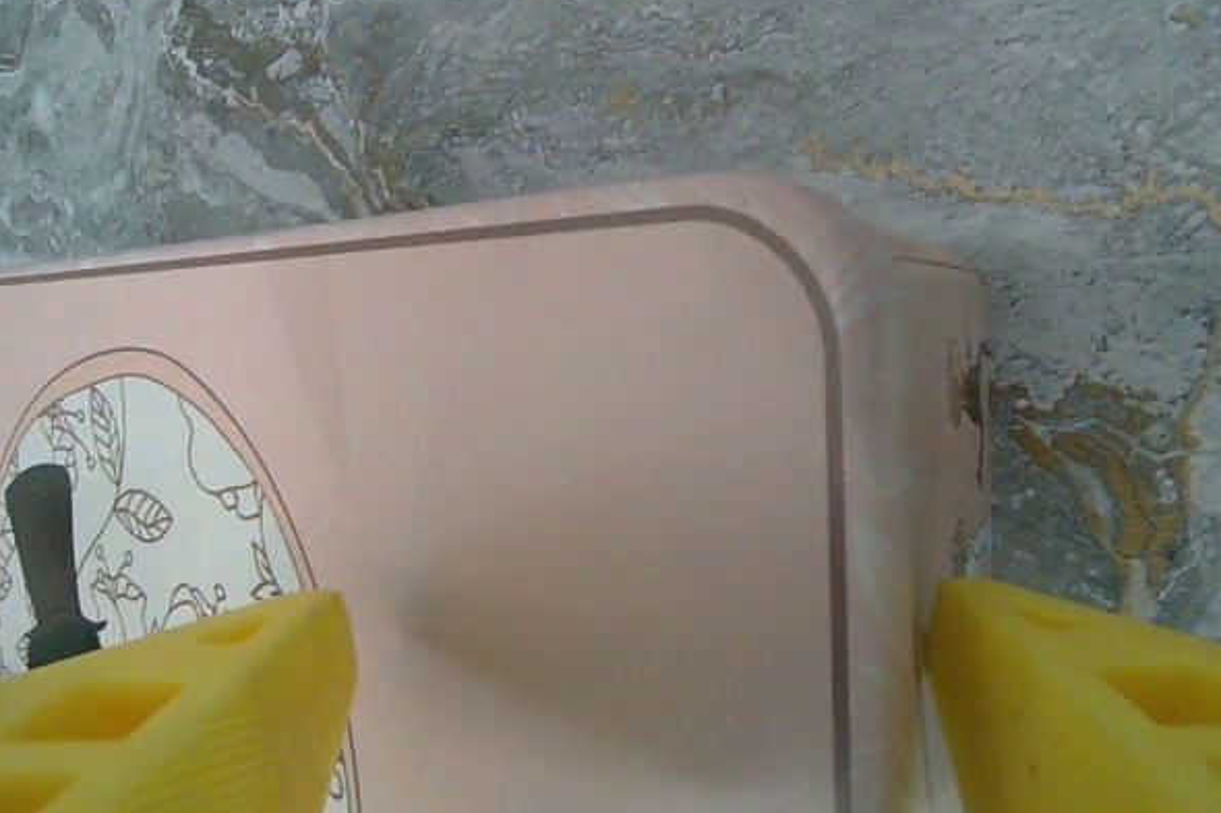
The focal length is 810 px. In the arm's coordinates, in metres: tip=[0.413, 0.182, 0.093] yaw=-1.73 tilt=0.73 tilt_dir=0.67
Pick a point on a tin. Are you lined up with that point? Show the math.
Tin: at (545, 505)
Spot straight below the gripper: (639, 625)
Error right in the picture ≈ -0.003 m
Error up in the picture ≈ 0.016 m
Picture right, in the arm's axes = (cos(yaw), sin(yaw)) = (cos(-1.73), sin(-1.73)) = (-0.159, -0.987)
Picture up, in the arm's axes = (-sin(yaw), cos(yaw)) = (0.987, -0.159)
Move = error right × picture right + error up × picture up = -0.003 × (-0.159, -0.987) + 0.016 × (0.987, -0.159) = (0.016, 0.000) m
New position = tip + move = (0.413, 0.182) + (0.016, 0.000) = (0.429, 0.182) m
Distance to move = √(0.016² + 0.000²) = 0.016 m
Lined up (within 0.02 m)? 0.016 < 0.02, so yes
